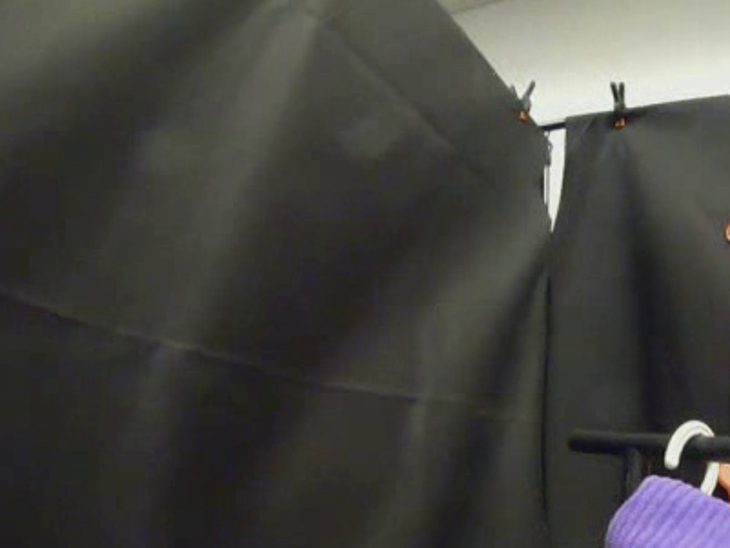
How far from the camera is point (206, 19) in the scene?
49.5 centimetres

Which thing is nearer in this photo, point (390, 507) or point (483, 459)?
point (390, 507)

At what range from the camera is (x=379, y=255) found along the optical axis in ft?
2.081

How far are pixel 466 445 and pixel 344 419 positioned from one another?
0.632 feet

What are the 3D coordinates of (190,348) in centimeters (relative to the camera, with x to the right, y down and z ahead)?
(-14.4, 6.1, 44.9)

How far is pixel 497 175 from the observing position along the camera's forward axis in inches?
33.68

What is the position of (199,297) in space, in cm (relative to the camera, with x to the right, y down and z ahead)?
(-13.9, 1.9, 46.5)

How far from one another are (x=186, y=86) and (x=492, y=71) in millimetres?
588

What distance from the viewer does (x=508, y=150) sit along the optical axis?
2.938 feet

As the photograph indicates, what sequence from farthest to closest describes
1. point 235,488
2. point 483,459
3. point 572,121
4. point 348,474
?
1. point 572,121
2. point 483,459
3. point 348,474
4. point 235,488

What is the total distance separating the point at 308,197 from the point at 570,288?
0.476 metres

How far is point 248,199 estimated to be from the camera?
0.516 meters

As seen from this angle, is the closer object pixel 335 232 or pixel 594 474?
pixel 335 232

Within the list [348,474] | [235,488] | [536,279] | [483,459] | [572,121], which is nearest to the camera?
[235,488]

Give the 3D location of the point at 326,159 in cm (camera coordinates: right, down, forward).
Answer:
(-4.6, -13.0, 59.6)

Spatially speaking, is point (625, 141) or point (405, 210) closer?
point (405, 210)

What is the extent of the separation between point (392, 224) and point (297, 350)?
0.208m

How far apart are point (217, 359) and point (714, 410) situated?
0.573 m

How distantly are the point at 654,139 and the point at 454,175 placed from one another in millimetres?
411

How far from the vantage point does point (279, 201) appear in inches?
21.38

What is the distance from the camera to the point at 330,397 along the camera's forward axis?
0.544 meters

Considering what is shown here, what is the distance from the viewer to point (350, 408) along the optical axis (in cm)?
55.8

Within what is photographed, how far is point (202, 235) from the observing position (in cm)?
47.7
